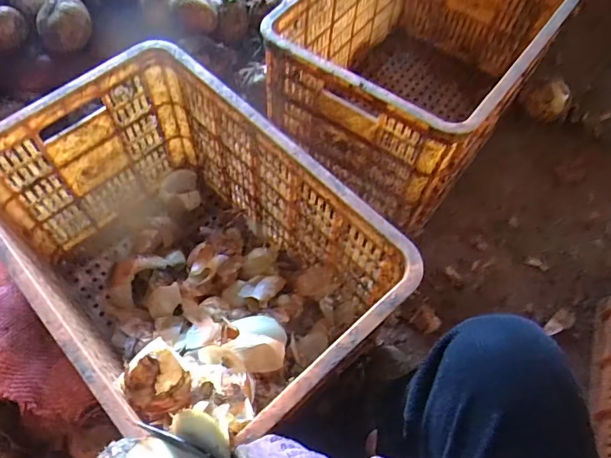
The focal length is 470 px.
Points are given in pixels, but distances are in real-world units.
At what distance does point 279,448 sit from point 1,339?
0.43 m

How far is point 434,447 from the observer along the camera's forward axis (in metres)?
0.40

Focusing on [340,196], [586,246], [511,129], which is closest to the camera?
[340,196]

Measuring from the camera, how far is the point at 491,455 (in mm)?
360

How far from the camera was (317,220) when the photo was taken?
0.62 m

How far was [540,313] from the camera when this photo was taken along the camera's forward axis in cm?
73.0

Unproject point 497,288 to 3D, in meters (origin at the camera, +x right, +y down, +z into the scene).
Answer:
(0.308, 0.098, 0.784)

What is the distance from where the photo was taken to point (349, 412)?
680 mm

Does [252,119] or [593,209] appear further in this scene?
[593,209]

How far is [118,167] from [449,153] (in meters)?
0.50

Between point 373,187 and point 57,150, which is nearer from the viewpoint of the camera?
point 57,150

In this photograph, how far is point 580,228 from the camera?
779 mm

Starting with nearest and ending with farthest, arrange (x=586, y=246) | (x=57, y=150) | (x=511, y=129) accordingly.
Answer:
(x=57, y=150), (x=586, y=246), (x=511, y=129)

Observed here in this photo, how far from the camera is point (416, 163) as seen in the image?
671mm

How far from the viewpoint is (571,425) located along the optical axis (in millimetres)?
366

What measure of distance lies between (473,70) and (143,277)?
71.7 cm

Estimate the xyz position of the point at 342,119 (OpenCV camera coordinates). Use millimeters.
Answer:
(52, -158, 693)

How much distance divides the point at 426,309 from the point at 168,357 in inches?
17.55

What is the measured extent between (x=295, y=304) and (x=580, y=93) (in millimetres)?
697

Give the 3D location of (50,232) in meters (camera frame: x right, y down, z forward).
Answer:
(-0.413, 0.006, 0.732)

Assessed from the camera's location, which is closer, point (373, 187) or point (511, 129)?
point (373, 187)

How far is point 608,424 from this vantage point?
2.108 feet

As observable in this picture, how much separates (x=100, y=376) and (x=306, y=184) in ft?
1.04
